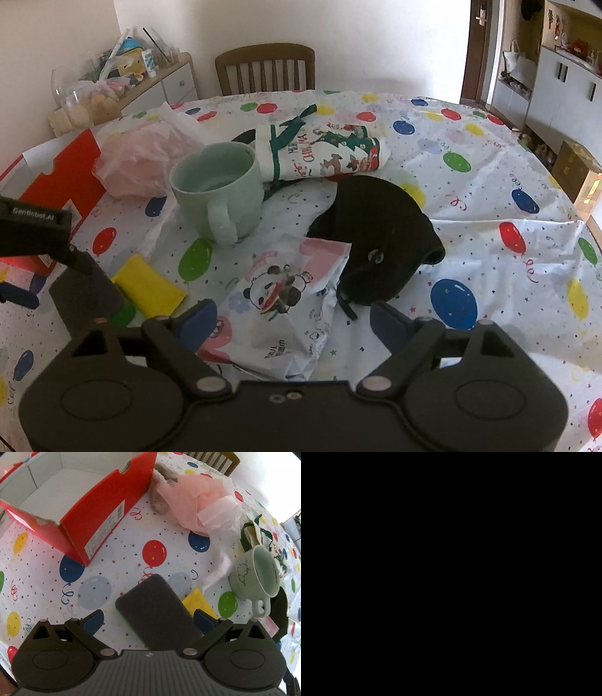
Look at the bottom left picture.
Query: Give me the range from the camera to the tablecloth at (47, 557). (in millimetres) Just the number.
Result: 181
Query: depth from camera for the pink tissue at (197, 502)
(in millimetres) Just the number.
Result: 168
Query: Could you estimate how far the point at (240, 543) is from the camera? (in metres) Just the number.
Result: 0.256
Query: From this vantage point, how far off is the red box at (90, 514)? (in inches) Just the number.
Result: 5.0
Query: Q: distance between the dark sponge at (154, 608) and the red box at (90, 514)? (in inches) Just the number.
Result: 5.0
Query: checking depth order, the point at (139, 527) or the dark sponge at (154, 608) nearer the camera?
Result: dark sponge at (154, 608)
